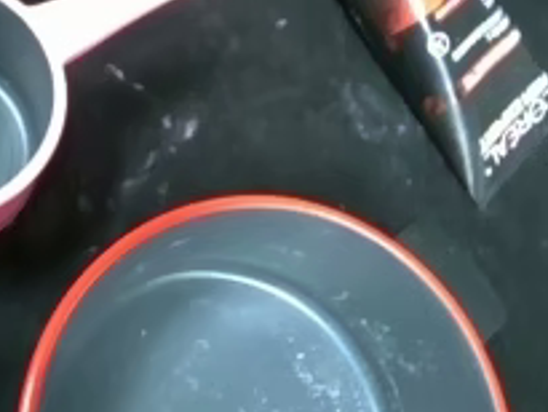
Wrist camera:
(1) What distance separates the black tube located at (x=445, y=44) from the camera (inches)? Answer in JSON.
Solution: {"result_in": 14.1}
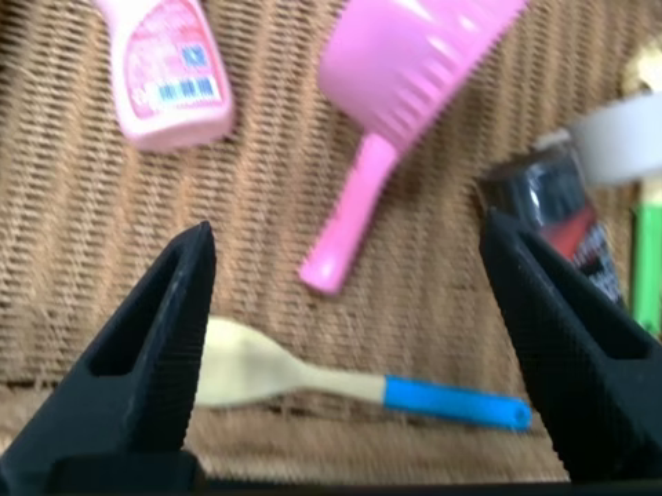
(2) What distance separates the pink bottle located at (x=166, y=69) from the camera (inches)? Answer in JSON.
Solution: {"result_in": 7.8}
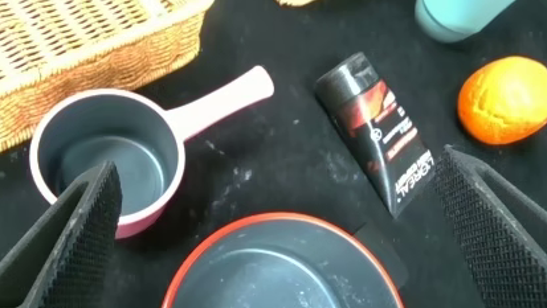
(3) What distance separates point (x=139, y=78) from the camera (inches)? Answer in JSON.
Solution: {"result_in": 12.7}
